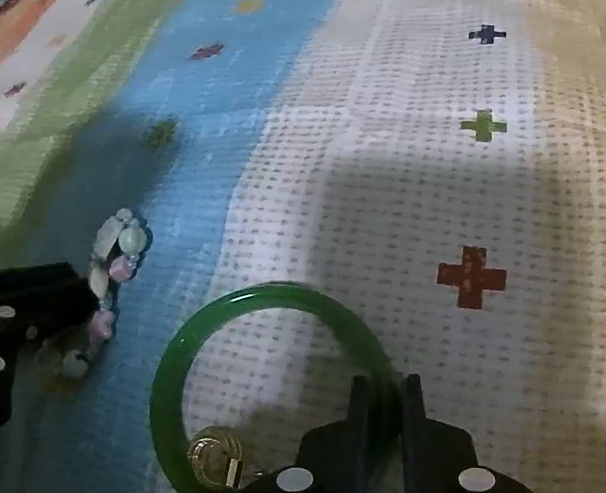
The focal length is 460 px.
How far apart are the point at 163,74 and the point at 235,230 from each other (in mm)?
129

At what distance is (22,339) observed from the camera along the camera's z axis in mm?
129

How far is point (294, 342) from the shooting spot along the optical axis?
0.130m

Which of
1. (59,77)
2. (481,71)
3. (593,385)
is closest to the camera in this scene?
(593,385)

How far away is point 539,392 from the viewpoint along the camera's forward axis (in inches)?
4.03

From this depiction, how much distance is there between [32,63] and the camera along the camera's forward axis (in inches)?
12.17

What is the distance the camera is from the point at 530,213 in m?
0.129

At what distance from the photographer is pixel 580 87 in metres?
0.151

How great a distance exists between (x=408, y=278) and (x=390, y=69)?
9.8 centimetres

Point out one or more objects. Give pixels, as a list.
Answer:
- green bangle [253, 299]
- gold ring [212, 454]

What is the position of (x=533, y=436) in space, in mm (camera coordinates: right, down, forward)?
(57, 48, 97)

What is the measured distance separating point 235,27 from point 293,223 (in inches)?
5.92

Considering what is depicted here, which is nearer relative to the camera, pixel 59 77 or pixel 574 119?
pixel 574 119

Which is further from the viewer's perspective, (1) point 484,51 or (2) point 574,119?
(1) point 484,51

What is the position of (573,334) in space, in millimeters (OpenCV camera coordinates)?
(73, 24, 107)

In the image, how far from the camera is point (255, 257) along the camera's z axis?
0.487 feet

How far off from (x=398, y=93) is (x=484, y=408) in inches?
4.82

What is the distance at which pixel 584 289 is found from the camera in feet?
0.367
